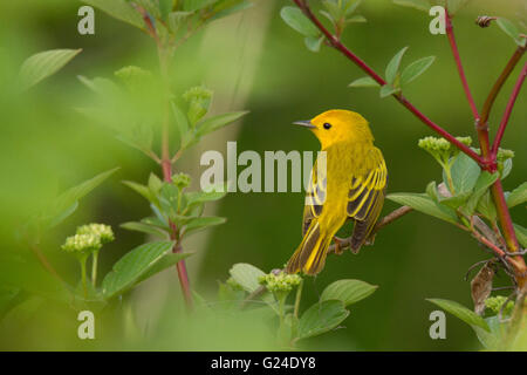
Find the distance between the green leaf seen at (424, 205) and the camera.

702mm

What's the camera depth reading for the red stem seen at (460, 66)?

694mm

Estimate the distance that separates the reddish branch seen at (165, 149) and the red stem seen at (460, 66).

202mm

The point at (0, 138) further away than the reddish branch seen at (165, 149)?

no

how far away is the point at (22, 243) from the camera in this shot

604mm

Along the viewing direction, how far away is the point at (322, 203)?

1035mm

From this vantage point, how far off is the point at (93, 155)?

611mm

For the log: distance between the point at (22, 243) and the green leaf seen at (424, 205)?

266mm

